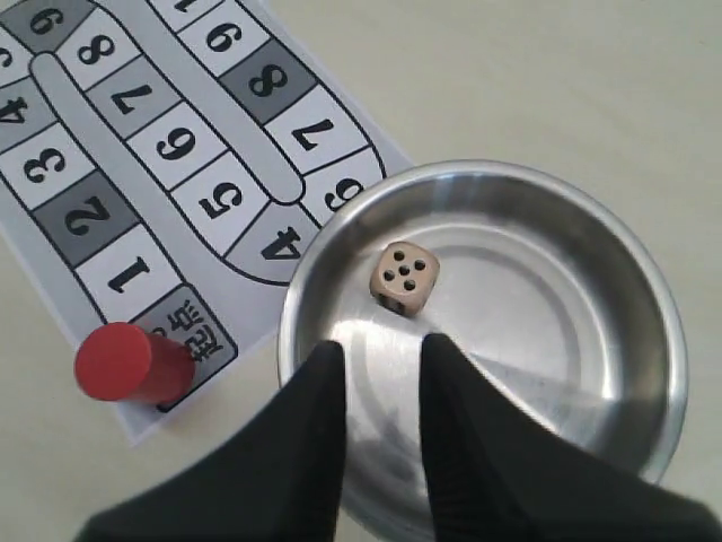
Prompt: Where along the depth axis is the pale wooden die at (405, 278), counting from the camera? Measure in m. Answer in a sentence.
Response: The z-distance from the camera to the pale wooden die at (405, 278) is 0.272 meters.

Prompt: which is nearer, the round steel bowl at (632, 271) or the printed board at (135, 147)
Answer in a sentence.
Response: Looking at the round steel bowl at (632, 271) and the printed board at (135, 147), what sits nearer the lens is the round steel bowl.

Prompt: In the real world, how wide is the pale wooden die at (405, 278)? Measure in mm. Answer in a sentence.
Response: A gripper closing on the pale wooden die at (405, 278) needs an opening of about 29 millimeters.

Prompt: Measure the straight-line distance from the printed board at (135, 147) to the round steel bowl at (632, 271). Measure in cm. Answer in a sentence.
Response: The 3D distance between the printed board at (135, 147) and the round steel bowl at (632, 271) comes to 28.6 centimeters.

